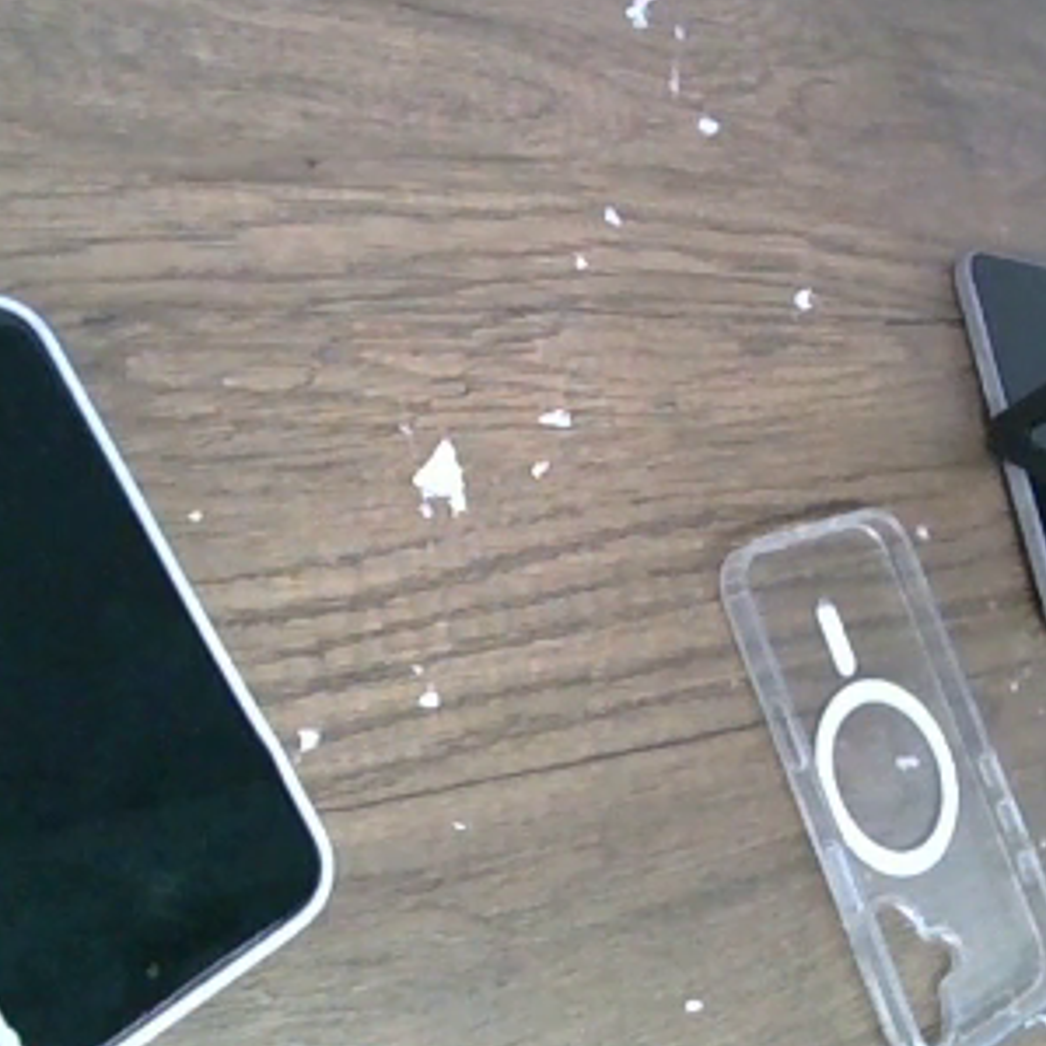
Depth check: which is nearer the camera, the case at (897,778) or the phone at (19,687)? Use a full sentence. Of the case at (897,778) and the phone at (19,687), the one in front from the camera's view is the phone.
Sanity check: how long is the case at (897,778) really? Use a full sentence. The longest measurement of the case at (897,778) is around 15.6 cm.
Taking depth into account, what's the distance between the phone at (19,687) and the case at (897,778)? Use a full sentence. The straight-line distance between the phone at (19,687) and the case at (897,778) is 25.2 cm.
